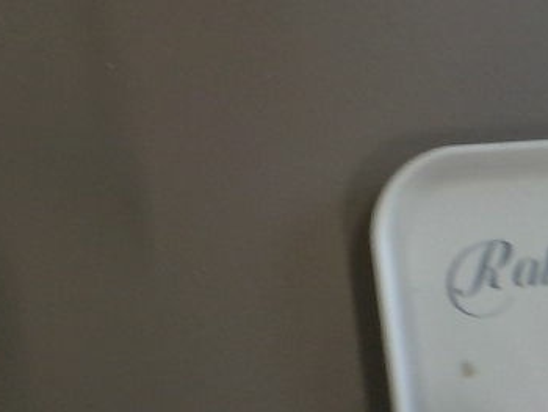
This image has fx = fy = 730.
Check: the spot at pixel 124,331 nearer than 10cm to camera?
no
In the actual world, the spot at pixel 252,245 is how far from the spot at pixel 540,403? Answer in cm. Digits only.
12.3
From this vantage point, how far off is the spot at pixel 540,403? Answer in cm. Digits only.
28.8
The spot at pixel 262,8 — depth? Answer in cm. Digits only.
27.7
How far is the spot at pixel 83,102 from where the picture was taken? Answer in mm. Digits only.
268
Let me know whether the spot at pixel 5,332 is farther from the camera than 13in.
no
